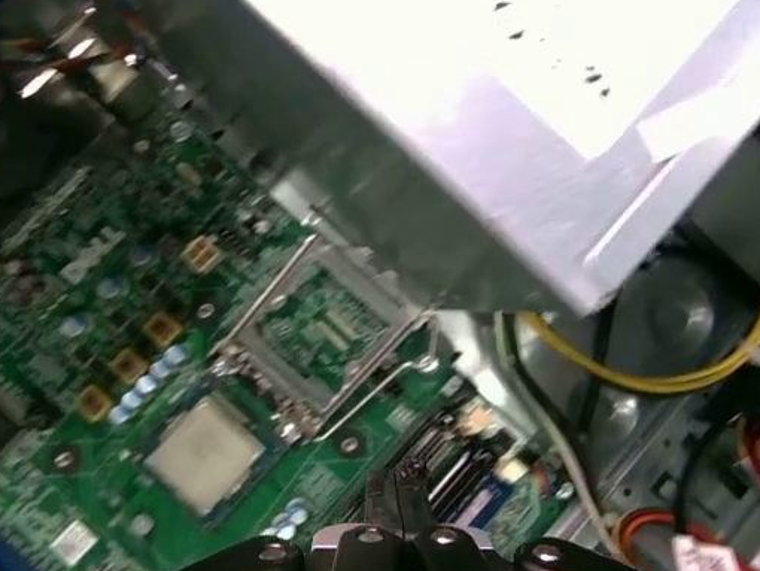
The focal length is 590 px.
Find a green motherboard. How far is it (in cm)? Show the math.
Pixel: (163, 382)
Endpoints: (14, 547), (304, 227)
Size in the image = √((304 - 14)² + (547 - 227)²) = 432 px
Actual size ≈ 16.0 cm
Depth = focal length × actual size / size in the image = 590 × 16.0 / 432 = 21.9 cm
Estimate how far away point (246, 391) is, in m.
0.224
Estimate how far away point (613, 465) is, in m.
0.241
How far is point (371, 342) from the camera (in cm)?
23.0
